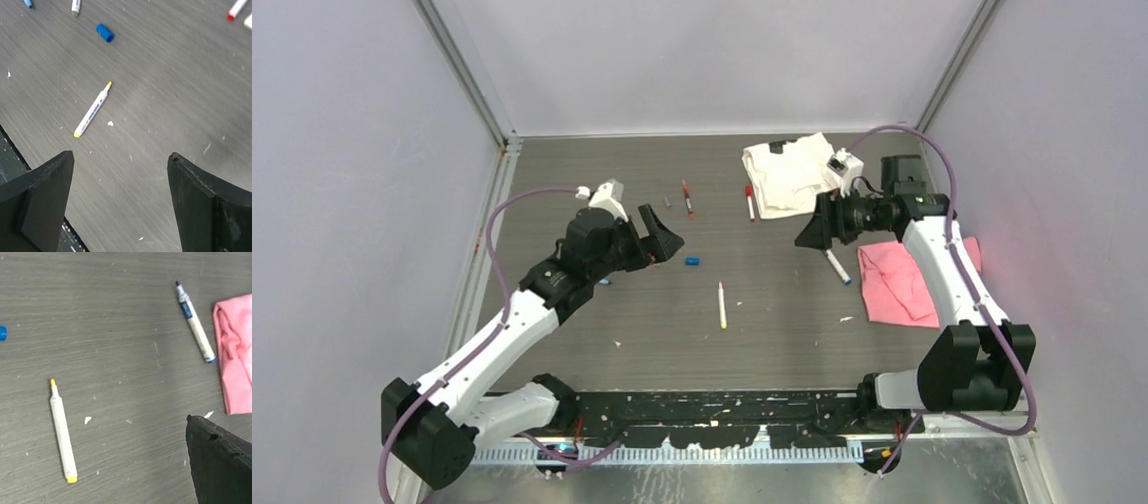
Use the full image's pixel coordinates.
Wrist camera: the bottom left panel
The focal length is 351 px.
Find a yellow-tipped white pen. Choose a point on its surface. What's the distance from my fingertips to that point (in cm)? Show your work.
Where the fingertips would meet: pixel (88, 418), depth ≈ 14.9 cm
Yellow-tipped white pen: pixel (62, 441), depth ≈ 37.4 cm
Forward = object depth − fingertip depth = 37.4 − 14.9 = 22.5 cm
Right of the fingertips ≈ -3.0 cm
Down from the fingertips ≈ 5.2 cm
Straight-line distance = √(forward² + right² + down²) = √(22.5² + (-3.0)² + 5.2²) = 23.3 cm
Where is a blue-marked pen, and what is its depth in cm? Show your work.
Pixel: (194, 322)
Opposite edges: (176, 281), (211, 363)
Span in the image = √((211 − 176)² + (363 − 281)²) = 89 px
True span ≈ 13.8 cm
Depth = focal length × true span ÷ span in the image = 351 × 13.8 ÷ 89 = 54.4 cm
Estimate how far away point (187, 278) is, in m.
0.543
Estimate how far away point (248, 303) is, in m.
0.612
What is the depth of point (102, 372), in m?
0.424
